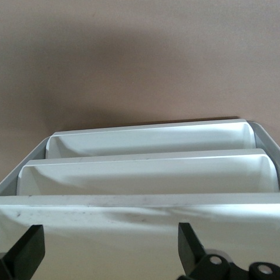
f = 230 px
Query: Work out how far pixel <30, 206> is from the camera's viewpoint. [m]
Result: Approximately 0.180 m
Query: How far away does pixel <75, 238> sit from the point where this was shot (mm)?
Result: Approximately 186 mm
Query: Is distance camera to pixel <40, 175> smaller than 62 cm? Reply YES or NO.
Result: YES
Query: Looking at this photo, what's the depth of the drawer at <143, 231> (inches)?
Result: Approximately 6.8 in
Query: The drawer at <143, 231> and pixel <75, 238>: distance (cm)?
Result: Approximately 5.9 cm
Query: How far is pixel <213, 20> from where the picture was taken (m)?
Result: Approximately 0.236 m
